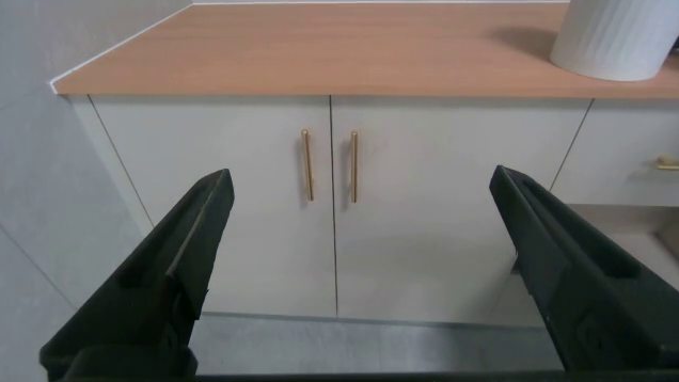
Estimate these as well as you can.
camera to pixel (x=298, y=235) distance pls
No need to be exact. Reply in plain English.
76 cm, roughly.

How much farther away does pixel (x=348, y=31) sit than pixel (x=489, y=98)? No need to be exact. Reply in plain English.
I'd say 23 cm.

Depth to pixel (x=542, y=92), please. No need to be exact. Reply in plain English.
That's 52 cm.

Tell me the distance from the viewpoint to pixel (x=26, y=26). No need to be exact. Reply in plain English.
It's about 52 cm away.

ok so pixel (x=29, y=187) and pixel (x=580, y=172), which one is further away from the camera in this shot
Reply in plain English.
Pixel (x=580, y=172).

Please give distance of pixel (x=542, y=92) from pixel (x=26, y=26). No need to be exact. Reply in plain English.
About 78 cm.

